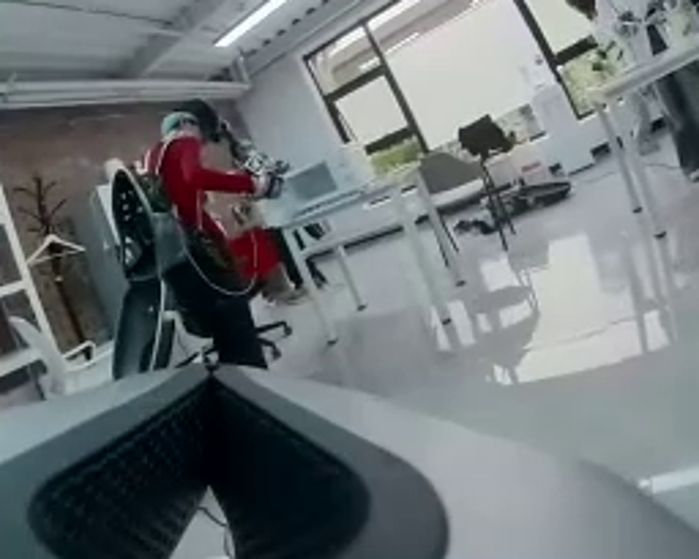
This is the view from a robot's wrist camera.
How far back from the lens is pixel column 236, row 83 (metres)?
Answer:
approx. 4.64 m
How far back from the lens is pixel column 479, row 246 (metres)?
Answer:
approx. 3.23 m
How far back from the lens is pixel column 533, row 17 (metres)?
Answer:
approx. 3.98 m
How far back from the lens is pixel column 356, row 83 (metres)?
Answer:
approx. 4.87 m
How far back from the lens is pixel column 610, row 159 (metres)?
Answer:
approx. 3.86 m
